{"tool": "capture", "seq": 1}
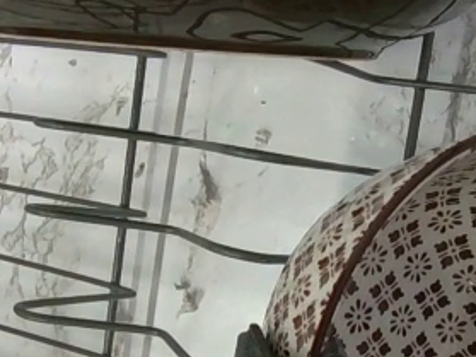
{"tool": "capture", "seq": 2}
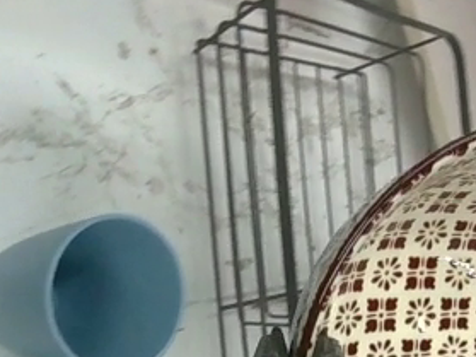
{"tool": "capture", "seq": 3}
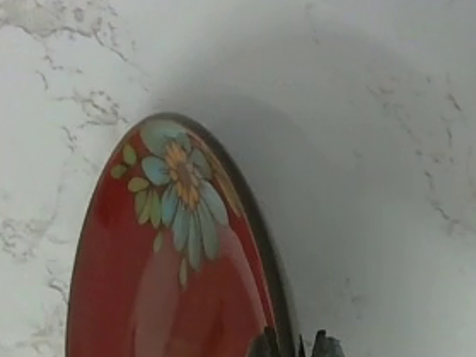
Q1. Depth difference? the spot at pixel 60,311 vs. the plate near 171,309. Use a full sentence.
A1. The front-to-back separation from the plate near 171,309 back to the spot at pixel 60,311 is 6.0 centimeters.

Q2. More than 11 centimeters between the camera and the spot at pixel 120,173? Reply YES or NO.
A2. YES

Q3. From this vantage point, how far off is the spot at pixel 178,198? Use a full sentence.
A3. The camera is separated from the spot at pixel 178,198 by 19.3 centimeters.

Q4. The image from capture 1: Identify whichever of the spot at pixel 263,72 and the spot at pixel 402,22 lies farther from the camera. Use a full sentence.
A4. Between the spot at pixel 263,72 and the spot at pixel 402,22, the greater distance from the camera belongs to the spot at pixel 263,72.

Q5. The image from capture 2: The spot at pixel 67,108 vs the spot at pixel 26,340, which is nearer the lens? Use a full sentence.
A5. From the camera's viewpoint, the closer of the spot at pixel 67,108 and the spot at pixel 26,340 is the spot at pixel 26,340.

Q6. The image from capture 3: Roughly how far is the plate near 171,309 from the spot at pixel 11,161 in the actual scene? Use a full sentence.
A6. The plate near 171,309 and the spot at pixel 11,161 are 10.1 centimeters apart.

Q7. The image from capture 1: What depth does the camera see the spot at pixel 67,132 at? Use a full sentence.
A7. Relative to the camera, the spot at pixel 67,132 sits at a depth of 30.9 centimeters.

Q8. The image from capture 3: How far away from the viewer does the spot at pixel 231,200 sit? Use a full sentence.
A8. The spot at pixel 231,200 lies at roughly 16.1 centimeters from the camera.

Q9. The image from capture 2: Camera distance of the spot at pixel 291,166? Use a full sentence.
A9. The range from the camera to the spot at pixel 291,166 is 58.3 centimeters.

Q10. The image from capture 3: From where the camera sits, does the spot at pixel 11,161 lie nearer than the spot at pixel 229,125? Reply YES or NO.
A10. NO

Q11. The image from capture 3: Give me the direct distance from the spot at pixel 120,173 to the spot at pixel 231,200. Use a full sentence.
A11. Measured point to point, the spot at pixel 120,173 and the spot at pixel 231,200 are 6.8 centimeters apart.

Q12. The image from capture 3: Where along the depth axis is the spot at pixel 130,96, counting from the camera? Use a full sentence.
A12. Measured from the camera, the spot at pixel 130,96 is 23.3 centimeters away.

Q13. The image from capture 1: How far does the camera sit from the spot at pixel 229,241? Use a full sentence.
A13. In camera coordinates, the spot at pixel 229,241 has a depth of 26.8 centimeters.

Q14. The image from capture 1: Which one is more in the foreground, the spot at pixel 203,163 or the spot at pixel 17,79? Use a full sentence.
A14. For the spot at pixel 203,163 versus the spot at pixel 17,79, closer to the camera is the spot at pixel 203,163.

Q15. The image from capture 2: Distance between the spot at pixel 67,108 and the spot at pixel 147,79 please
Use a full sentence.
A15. A straight line from the spot at pixel 67,108 to the spot at pixel 147,79 would be 6.9 centimeters long.

